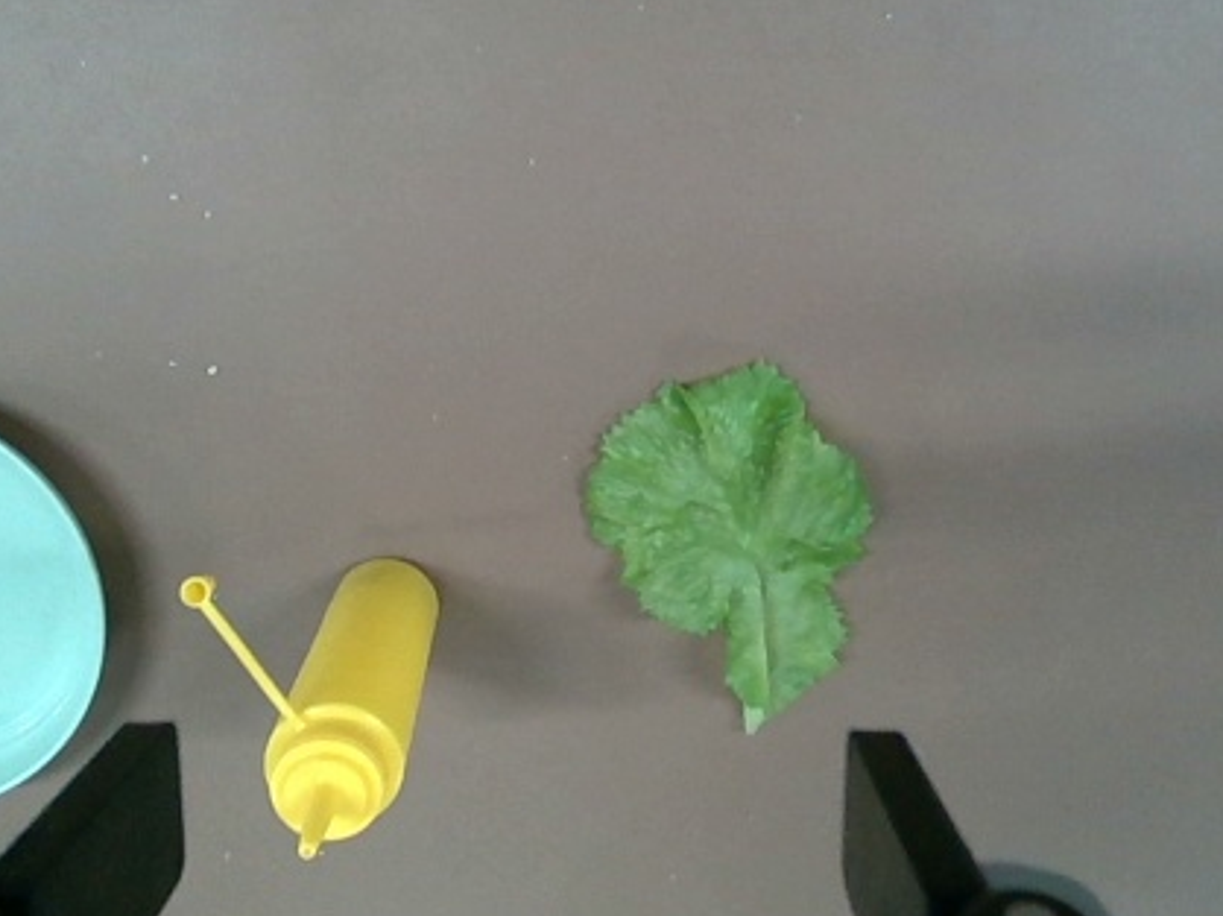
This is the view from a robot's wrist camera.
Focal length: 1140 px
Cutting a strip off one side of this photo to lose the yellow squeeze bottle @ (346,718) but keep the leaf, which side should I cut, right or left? left
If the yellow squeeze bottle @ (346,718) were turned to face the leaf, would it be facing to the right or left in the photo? right
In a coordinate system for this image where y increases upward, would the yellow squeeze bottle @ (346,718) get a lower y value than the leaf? yes
